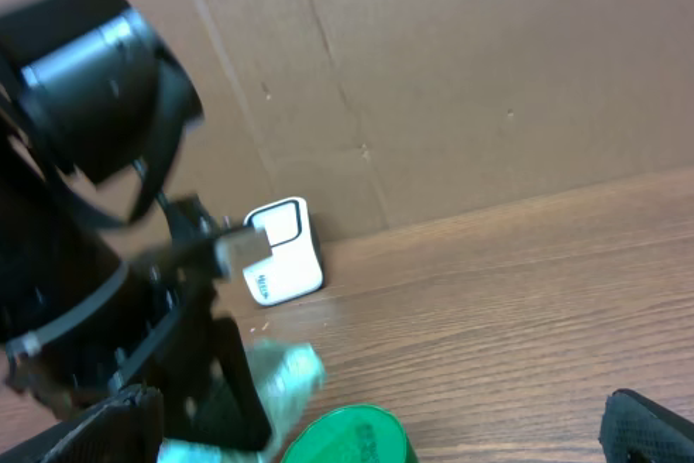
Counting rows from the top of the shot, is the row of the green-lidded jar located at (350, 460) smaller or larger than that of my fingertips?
The row number is larger for the green-lidded jar located at (350, 460).

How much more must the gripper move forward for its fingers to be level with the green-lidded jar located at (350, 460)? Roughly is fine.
3 in from the fingertips.

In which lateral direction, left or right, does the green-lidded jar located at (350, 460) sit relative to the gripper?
I'd say left.

